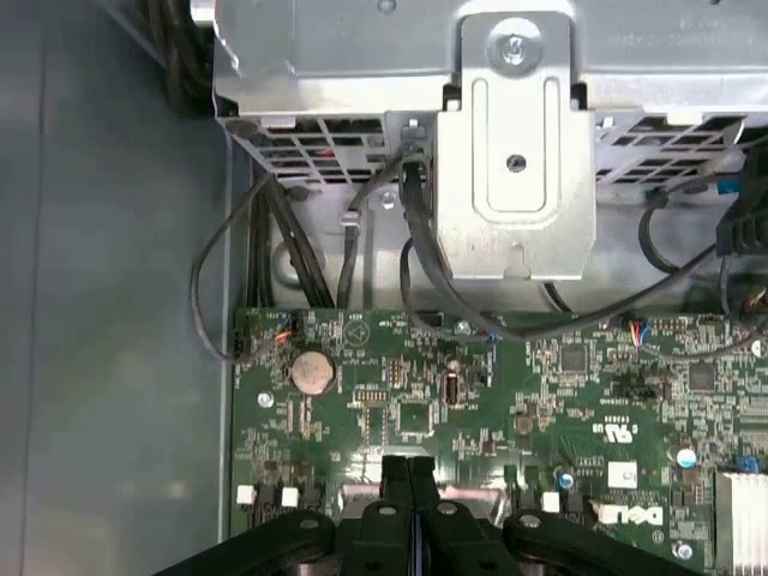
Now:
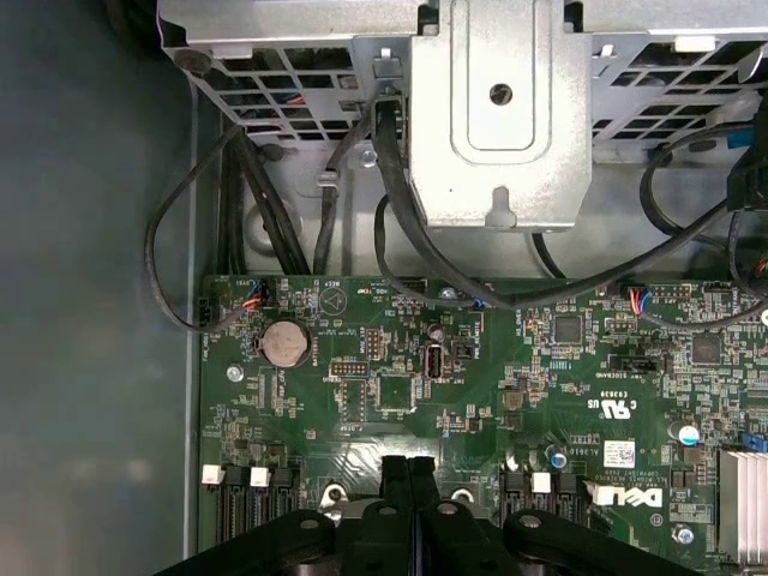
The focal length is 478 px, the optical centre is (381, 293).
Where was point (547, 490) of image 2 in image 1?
[556, 509]
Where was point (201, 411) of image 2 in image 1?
[233, 434]
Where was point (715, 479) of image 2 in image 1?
[712, 498]
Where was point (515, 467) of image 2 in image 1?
[525, 487]
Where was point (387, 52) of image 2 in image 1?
[414, 122]
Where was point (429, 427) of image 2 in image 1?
[445, 450]
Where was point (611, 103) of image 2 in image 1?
[611, 158]
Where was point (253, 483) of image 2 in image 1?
[284, 502]
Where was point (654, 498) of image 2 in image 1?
[655, 516]
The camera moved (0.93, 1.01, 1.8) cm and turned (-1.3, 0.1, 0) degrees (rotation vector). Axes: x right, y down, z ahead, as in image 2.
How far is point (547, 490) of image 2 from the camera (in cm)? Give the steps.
In image 1: (556, 509)
Lens distortion: small
Corrected for the turn = (556, 509) rotated by (1.3, -0.1, 0) degrees = (553, 496)
Shift in x = 553 - 547 = 6 px, too small to triangulate
Depth: about 18.7 cm
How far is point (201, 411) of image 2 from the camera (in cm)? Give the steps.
In image 1: (233, 434)
Lens distortion: small
Corrected for the turn = (233, 434) rotated by (1.3, -0.1, 0) degrees = (233, 422)
Shift in x = 233 - 201 = 32 px
Pixels from centre = 233 - 381 = -148 px
Depth = (focal length * move right - pixels from centre * move ahead) / shift = (478 * 0.93 - (-148) * 1.8) / 32 = (444.54 - (-266.4)) / 32 = 710.94 / 32 = 22.2 cm
